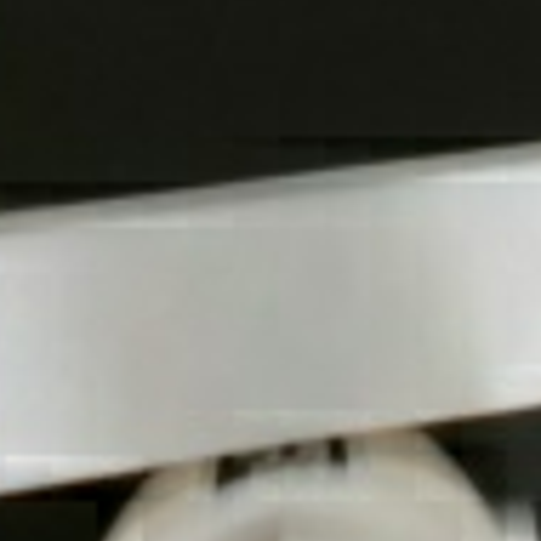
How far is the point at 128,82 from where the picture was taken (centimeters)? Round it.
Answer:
About 16 centimeters from the camera.
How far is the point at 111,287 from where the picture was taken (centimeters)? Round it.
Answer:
About 13 centimeters from the camera.
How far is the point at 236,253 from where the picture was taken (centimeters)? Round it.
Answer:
About 13 centimeters from the camera.
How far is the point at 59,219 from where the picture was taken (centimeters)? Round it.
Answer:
About 13 centimeters from the camera.
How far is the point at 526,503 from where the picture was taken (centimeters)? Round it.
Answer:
About 16 centimeters from the camera.
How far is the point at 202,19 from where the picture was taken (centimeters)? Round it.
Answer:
About 16 centimeters from the camera.
